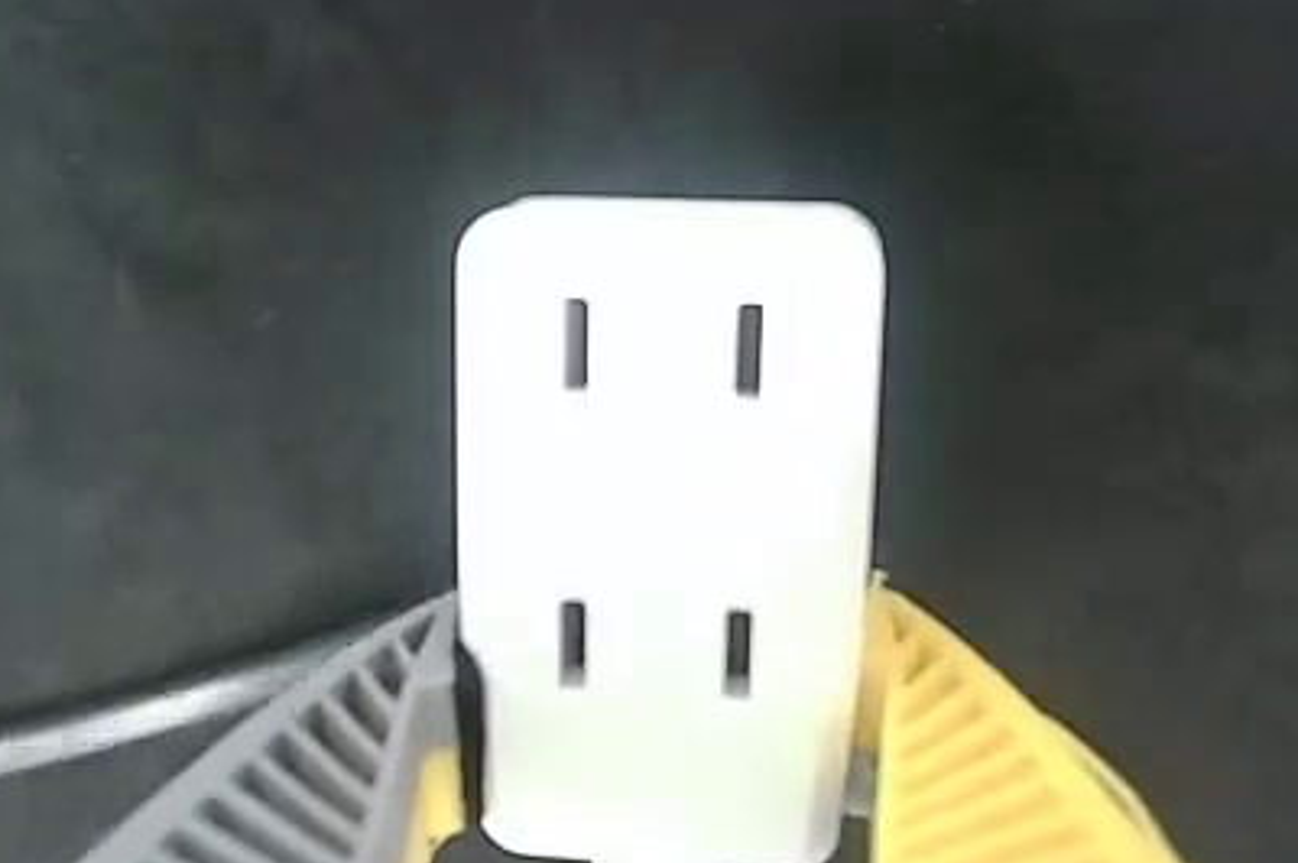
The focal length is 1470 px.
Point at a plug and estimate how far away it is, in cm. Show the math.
Pixel: (666, 384)
Opposite edges: (459, 561), (868, 561)
Size in pixels = 868 − 459 = 409 px
Real size ≈ 3.1 cm
Depth = focal length × real size ÷ size in pixels = 1470 × 3.1 ÷ 409 = 11.1 cm
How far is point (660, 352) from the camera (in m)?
0.11
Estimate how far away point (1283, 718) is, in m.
0.16
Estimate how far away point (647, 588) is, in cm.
11.1
